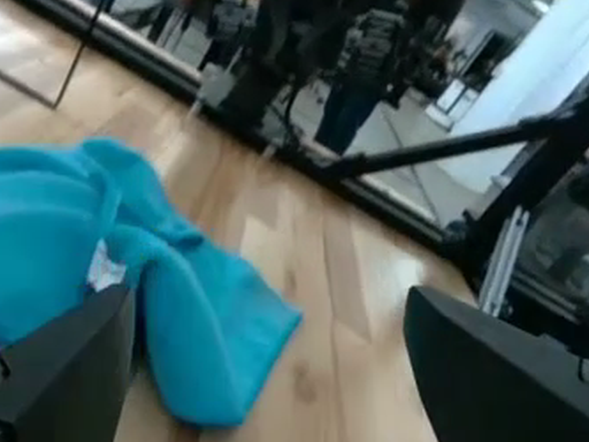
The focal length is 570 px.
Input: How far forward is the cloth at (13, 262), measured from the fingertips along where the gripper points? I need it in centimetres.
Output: Roughly 16 cm.
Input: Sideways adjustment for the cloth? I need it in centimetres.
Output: That's 12 cm to the left.
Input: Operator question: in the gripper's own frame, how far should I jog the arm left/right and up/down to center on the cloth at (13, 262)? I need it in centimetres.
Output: Go 12 cm to the left and 6 cm down.
